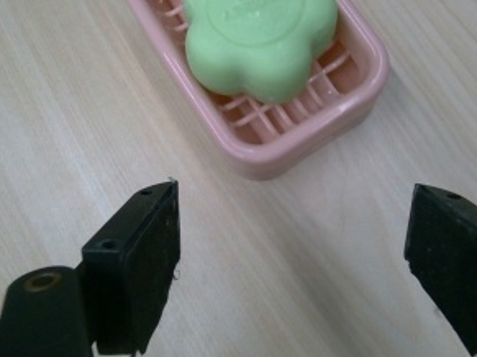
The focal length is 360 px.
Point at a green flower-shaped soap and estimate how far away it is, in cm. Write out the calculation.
Pixel: (263, 23)
Endpoints: (186, 42), (330, 42)
Size in the image = 330 − 186 = 144 px
Physical size ≈ 5.9 cm
Depth = focal length × physical size / size in the image = 360 × 5.9 / 144 = 14.8 cm
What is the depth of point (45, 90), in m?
0.195
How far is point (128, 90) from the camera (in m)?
0.193
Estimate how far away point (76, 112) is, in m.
0.192
